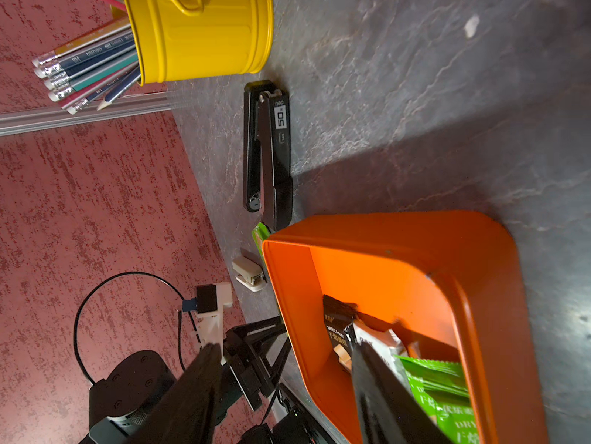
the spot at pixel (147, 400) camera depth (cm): 22.9
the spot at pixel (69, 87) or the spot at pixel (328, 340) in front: spot at pixel (69, 87)
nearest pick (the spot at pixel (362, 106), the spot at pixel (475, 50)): spot at pixel (475, 50)
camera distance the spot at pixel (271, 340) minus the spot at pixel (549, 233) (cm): 21.7
